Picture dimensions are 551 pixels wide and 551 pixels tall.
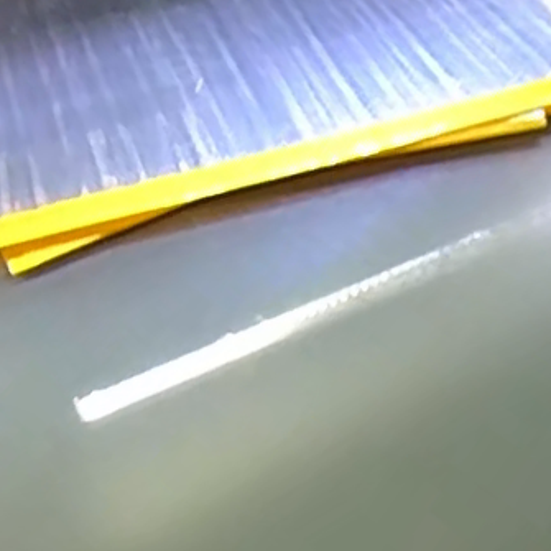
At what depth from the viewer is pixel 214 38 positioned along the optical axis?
2.455ft

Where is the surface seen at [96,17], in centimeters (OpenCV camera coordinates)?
(-15.3, -22.0, 79.7)

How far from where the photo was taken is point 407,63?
0.694 meters

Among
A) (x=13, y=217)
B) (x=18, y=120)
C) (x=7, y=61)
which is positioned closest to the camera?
(x=13, y=217)

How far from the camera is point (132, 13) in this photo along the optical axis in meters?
0.799

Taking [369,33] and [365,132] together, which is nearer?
[365,132]

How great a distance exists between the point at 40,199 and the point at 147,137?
0.092 m

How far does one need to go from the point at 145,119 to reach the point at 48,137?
7.0cm

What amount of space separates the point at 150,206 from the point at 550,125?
0.276 metres

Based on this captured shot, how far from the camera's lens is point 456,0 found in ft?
2.474

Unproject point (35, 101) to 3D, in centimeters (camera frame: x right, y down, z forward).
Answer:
(-18.2, -13.2, 70.6)

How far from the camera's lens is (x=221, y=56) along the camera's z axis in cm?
72.7

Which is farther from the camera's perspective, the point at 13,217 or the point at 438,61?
the point at 438,61

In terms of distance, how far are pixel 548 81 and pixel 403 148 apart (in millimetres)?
115

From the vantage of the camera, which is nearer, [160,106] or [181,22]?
[160,106]

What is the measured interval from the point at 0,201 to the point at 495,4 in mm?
412

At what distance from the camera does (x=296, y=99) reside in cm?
67.1

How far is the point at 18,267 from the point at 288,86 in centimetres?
23.7

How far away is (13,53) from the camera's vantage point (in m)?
0.765

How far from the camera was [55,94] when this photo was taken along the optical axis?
0.707 metres

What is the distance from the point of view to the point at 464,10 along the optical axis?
2.437 feet

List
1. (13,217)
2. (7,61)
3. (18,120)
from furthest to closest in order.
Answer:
(7,61), (18,120), (13,217)

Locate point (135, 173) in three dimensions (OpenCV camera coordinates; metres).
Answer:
(-0.094, -0.069, 0.629)
